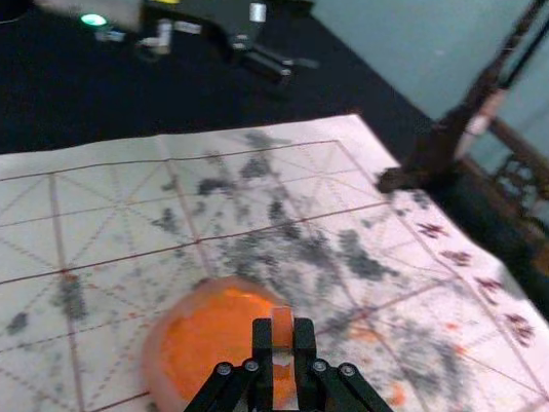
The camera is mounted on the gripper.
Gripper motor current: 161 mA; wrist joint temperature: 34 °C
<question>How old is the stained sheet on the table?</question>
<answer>Can't tell from the photo.</answer>
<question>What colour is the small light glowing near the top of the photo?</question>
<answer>The small glowing light is green.</answer>
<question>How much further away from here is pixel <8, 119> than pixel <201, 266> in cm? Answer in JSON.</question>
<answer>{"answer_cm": 6.4}</answer>
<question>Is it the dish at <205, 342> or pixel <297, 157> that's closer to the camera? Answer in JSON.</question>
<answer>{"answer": "dish at <205, 342>"}</answer>
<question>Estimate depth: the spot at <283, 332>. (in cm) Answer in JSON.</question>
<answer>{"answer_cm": 15.3}</answer>
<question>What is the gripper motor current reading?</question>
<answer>The gripper motor current is 161 mA.</answer>
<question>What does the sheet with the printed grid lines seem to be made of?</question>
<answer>Probably cloth.</answer>
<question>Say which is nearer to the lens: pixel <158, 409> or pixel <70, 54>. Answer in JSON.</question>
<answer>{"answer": "pixel <158, 409>"}</answer>
